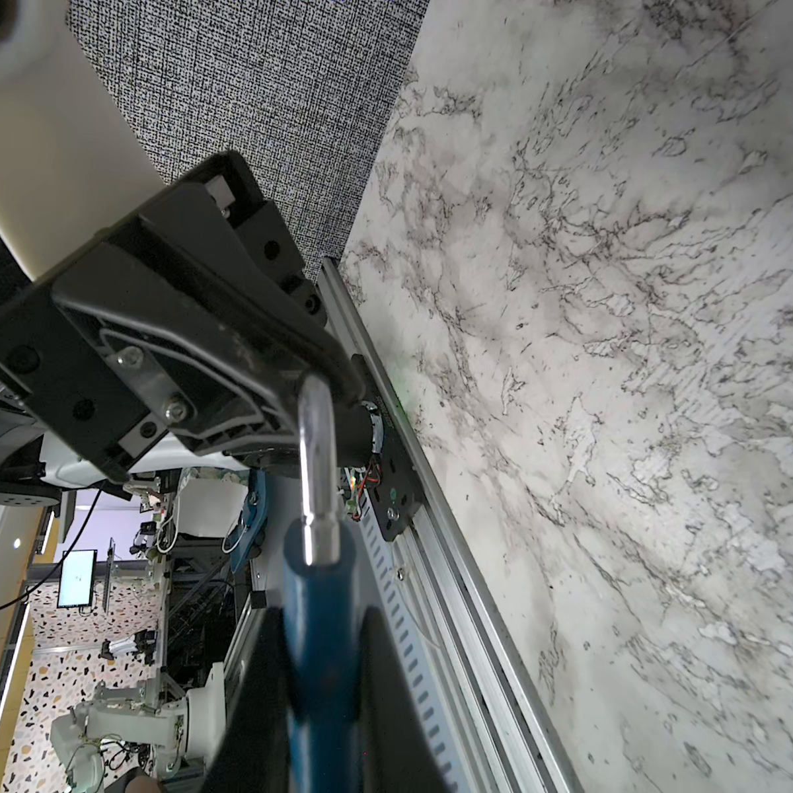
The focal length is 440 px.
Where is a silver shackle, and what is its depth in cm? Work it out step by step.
Position in the image: (317, 467)
Edge pixels: (314, 374), (324, 566)
Size in pixels = sqrt((324 - 314)^2 + (566 - 374)^2) = 192 px
Real size ≈ 3.2 cm
Depth = focal length * real size / size in pixels = 440 * 3.2 / 192 = 7.3 cm
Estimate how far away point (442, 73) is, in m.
0.43
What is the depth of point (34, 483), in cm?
41.7
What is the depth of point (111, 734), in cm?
89.3
